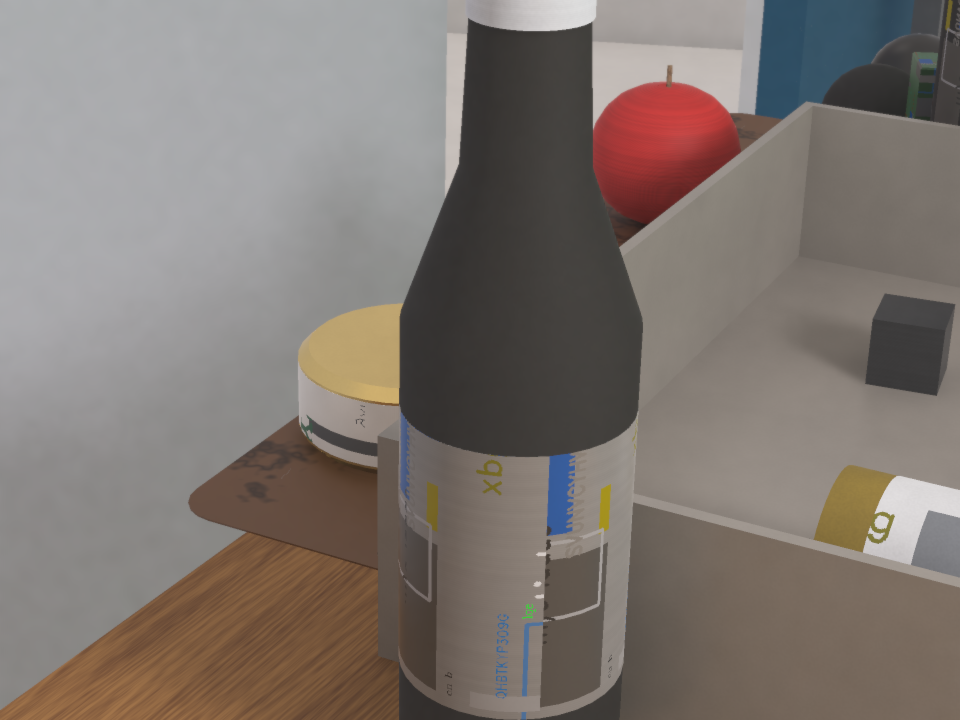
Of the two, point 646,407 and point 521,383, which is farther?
point 646,407

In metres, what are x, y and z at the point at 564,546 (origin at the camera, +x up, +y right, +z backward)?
(-0.045, 0.021, -0.464)

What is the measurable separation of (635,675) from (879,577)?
83 millimetres

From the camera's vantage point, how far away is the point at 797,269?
0.863 meters

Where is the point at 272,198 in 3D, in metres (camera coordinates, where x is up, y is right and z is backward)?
(0.098, -0.126, -1.157)

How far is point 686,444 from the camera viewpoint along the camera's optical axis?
703 mm

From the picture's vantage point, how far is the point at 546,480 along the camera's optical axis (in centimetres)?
45.5

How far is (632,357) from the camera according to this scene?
458 mm

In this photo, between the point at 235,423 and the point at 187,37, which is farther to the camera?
the point at 235,423

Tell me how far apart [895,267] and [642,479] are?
23.7 cm

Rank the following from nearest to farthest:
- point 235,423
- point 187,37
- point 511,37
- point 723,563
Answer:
point 511,37
point 723,563
point 187,37
point 235,423

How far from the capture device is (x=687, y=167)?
880mm

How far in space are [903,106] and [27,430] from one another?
0.483m

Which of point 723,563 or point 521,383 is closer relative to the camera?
point 521,383

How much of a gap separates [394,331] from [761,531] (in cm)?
24.4

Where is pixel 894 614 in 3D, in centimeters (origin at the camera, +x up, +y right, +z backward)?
(-6.5, 10.6, -48.8)

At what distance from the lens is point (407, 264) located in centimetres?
132.2

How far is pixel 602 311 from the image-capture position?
0.448 meters

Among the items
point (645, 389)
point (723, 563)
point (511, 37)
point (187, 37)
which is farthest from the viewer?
point (187, 37)

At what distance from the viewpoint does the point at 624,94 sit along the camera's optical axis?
0.904 meters

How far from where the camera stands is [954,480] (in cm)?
68.1

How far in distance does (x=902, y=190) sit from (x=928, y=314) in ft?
0.368

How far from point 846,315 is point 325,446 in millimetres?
254
